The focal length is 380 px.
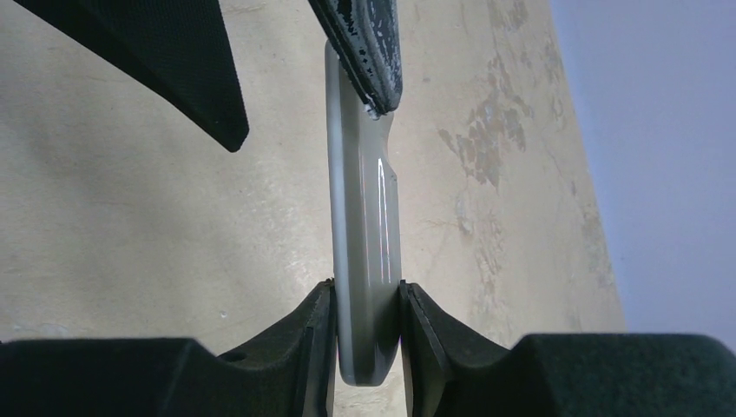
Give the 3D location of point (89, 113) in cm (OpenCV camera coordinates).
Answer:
(-16.2, -5.7, 21.2)

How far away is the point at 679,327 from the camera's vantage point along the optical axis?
66.5 centimetres

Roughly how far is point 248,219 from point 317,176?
0.066 meters

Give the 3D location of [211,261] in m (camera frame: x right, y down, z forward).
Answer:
(-0.109, 0.032, 0.249)

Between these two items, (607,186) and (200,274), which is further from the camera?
(607,186)

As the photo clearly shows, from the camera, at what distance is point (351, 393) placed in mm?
313

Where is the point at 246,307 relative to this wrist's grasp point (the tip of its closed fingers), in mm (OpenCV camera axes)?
(-88, 39, 114)

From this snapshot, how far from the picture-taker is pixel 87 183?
0.210 meters

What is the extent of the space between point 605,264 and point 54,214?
0.742m

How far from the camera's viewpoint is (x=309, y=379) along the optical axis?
0.072m

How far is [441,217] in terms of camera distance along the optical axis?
394 mm

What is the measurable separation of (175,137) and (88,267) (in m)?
0.090

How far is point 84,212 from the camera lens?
0.683 feet

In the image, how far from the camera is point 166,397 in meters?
0.031

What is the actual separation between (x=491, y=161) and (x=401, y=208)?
0.163m

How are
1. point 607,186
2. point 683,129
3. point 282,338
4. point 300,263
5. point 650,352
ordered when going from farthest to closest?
point 607,186 → point 683,129 → point 300,263 → point 282,338 → point 650,352

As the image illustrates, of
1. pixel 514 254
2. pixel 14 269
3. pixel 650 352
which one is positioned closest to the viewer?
pixel 650 352

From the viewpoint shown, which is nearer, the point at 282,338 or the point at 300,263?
the point at 282,338

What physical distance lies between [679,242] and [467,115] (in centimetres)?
46.1

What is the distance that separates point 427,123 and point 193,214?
0.797ft

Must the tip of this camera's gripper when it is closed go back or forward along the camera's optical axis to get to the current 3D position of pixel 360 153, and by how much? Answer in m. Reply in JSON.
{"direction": "back", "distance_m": 0.018}

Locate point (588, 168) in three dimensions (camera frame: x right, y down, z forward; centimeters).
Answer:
(36.0, -7.6, 63.3)

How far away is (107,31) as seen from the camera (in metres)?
0.107

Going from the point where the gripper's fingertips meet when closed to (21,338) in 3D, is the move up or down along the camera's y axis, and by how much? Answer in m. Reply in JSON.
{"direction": "down", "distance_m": 0.037}

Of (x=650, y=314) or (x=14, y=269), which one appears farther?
(x=650, y=314)

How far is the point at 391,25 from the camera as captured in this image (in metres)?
0.103

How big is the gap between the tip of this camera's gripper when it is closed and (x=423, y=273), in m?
0.232
